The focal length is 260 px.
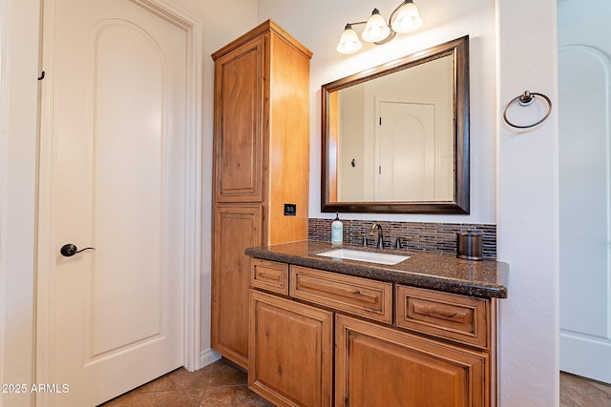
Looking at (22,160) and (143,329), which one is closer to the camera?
(22,160)

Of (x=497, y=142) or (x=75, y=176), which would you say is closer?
(x=497, y=142)

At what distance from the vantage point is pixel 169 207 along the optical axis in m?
1.79

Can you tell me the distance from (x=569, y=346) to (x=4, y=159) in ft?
10.4

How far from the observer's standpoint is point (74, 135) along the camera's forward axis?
1.39 m

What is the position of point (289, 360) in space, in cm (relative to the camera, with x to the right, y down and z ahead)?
(-8, 78, 128)

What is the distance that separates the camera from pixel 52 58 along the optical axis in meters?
1.29

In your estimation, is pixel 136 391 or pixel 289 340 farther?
pixel 136 391

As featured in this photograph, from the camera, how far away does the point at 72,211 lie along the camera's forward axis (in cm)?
138

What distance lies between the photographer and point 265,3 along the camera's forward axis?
2.24 metres

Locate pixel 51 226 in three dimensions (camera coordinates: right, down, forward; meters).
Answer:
(-1.28, 0.12, 1.29)

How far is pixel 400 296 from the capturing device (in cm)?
95

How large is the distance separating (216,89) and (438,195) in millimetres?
1731

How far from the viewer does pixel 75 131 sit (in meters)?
1.39

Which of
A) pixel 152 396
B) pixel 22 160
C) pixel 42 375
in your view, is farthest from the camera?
pixel 152 396

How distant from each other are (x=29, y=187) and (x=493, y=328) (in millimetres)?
1801

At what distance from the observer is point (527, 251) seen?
1064mm

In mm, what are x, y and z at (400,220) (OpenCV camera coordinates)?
(562, 102, 1521)

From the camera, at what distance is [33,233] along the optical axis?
1.14 metres

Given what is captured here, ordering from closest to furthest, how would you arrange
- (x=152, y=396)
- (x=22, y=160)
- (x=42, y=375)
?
1. (x=22, y=160)
2. (x=42, y=375)
3. (x=152, y=396)

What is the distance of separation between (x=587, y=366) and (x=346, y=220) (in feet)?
5.83

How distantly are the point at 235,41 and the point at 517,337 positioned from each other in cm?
228

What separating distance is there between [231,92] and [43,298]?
1.59m
